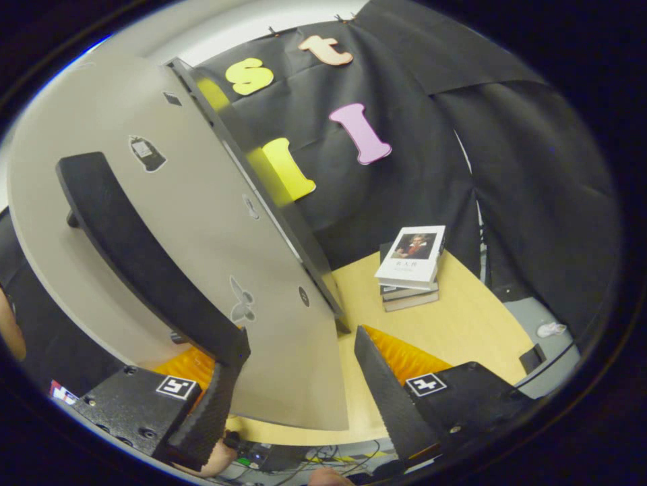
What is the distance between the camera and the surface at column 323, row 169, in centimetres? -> 74
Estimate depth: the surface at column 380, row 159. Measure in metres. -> 0.71
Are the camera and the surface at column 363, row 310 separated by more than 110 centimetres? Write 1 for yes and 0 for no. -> 0
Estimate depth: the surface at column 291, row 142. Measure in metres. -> 0.72
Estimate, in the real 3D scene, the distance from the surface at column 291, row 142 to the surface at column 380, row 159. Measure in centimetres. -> 33
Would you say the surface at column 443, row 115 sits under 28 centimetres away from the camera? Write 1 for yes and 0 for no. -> 0
